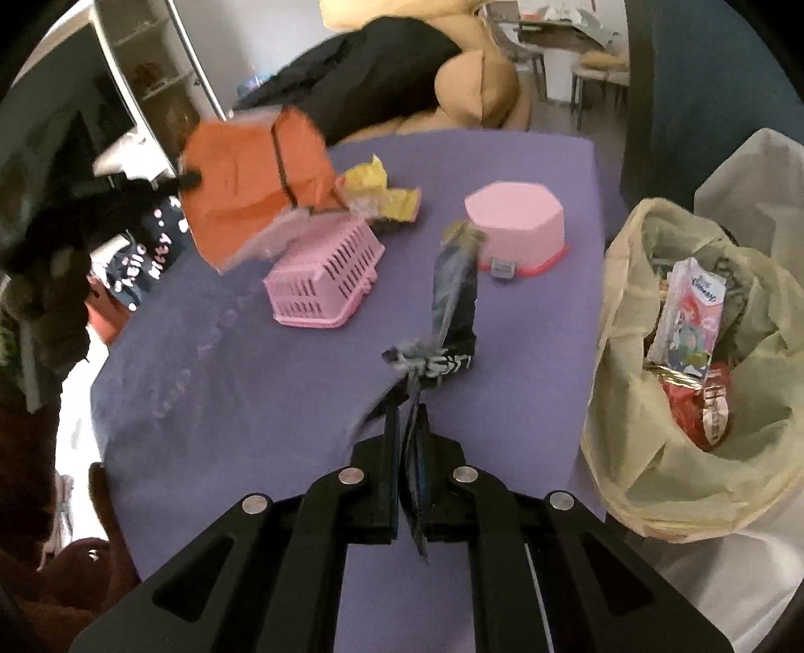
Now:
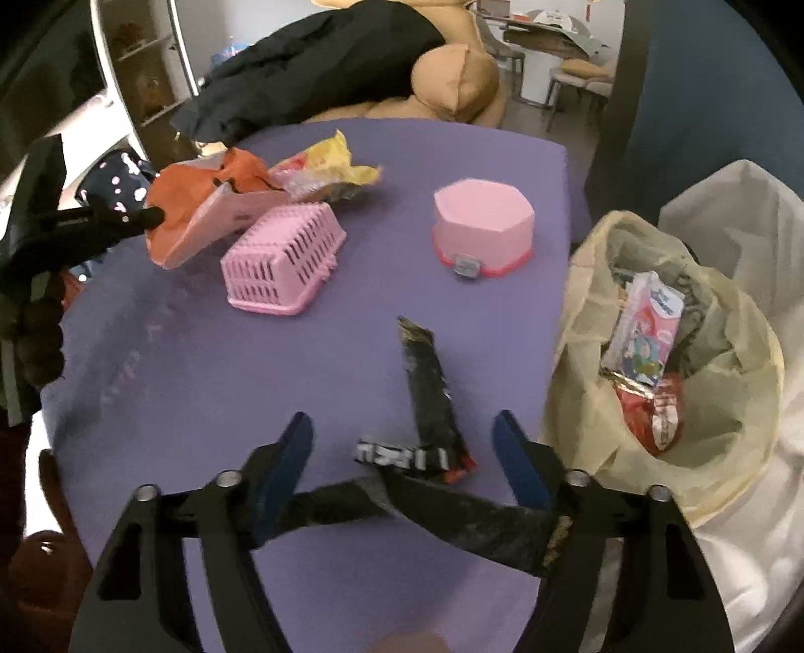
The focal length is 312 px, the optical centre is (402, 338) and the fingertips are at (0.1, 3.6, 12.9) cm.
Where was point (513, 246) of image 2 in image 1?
[546, 244]
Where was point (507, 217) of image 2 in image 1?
[537, 216]
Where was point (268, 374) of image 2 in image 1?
[314, 386]
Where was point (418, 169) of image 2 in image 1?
[448, 178]
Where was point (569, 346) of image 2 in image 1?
[611, 341]
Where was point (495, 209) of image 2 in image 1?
[525, 209]
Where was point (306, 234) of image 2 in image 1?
[344, 250]
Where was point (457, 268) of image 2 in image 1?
[492, 272]
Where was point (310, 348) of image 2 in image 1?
[354, 359]
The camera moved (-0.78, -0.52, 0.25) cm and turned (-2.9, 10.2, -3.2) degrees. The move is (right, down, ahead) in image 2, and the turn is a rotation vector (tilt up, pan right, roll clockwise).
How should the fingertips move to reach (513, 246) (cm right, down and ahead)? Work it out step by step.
Same point in image 1: (546, 244)
Lens distortion: too large to triangulate
Depth by eye ≈ 17.0 cm
Right of the camera ≈ 6.5 cm
Down from the camera ≈ -5.4 cm
Offset = (right, down, depth) - fingertips = (6.5, -5.4, 17.0) - (0.1, 3.6, 12.9) = (6.4, -9.0, 4.1) cm
Would the fingertips close on that exact spot? no
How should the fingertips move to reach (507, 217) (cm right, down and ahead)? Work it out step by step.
Same point in image 1: (537, 216)
Lens distortion: too large to triangulate
Depth by eye ≈ 16.3 cm
Right of the camera ≈ 6.0 cm
Down from the camera ≈ -7.0 cm
Offset = (right, down, depth) - fingertips = (6.0, -7.0, 16.3) - (0.1, 3.6, 12.9) = (5.9, -10.6, 3.4) cm
Would the fingertips close on that exact spot? no
